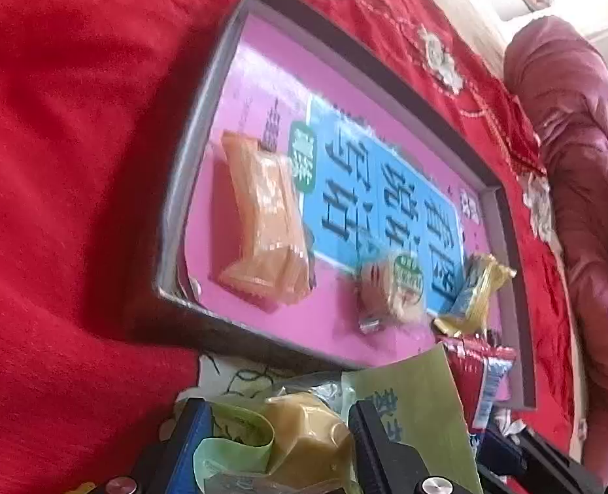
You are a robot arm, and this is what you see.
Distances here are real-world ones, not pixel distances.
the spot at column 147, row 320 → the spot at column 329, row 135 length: 0.170 m
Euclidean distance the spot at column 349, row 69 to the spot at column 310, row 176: 0.120 m
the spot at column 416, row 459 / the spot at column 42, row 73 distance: 0.193 m
